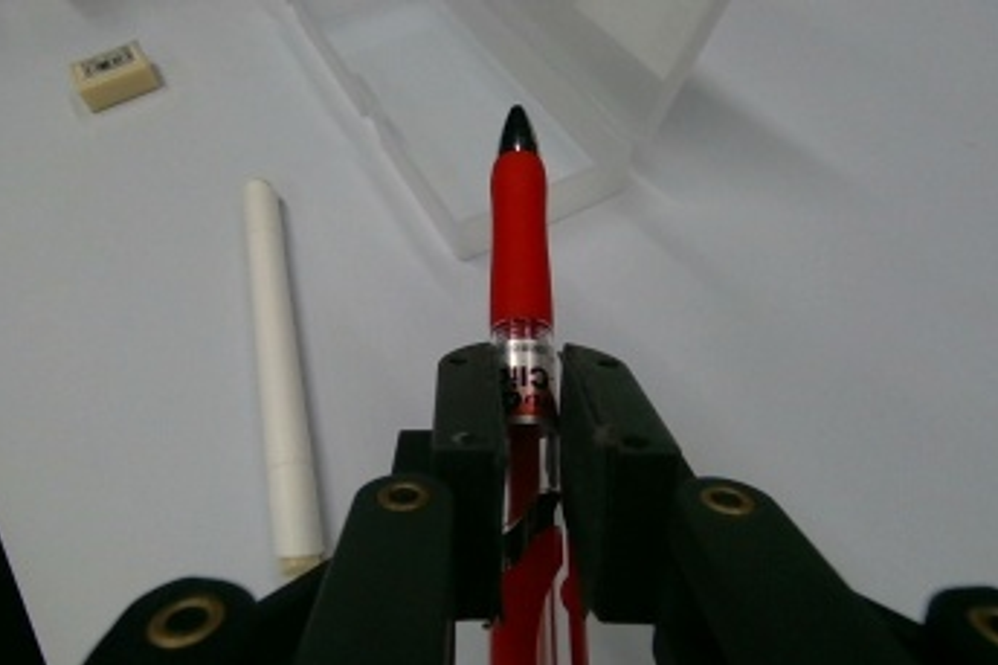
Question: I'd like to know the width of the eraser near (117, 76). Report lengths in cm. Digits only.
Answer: 2

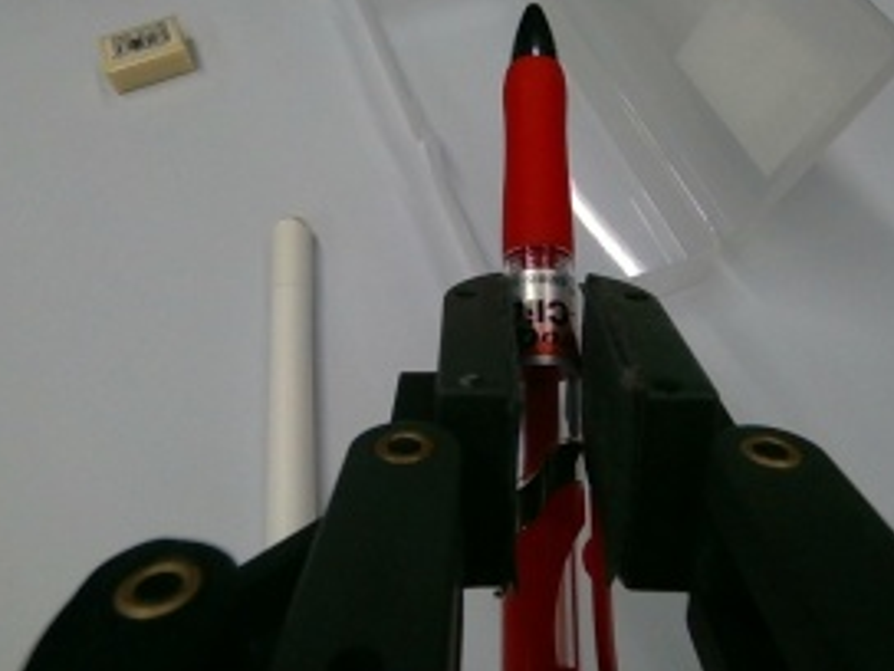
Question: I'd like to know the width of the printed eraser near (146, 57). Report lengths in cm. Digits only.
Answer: 2

